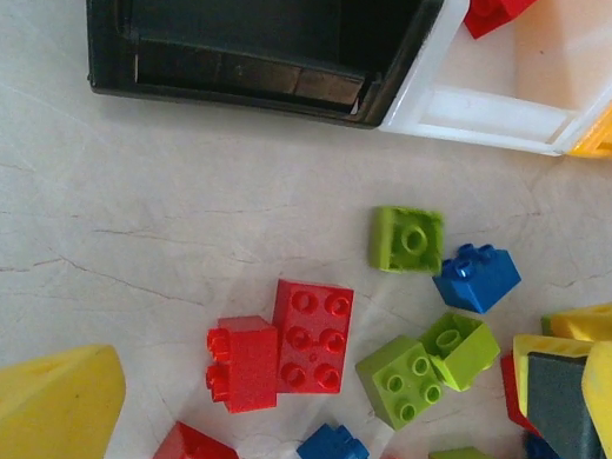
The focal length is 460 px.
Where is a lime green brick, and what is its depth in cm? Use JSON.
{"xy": [398, 377], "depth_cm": 21.9}
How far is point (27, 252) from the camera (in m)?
0.180
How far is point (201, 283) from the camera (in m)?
0.207
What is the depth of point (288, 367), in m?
0.199
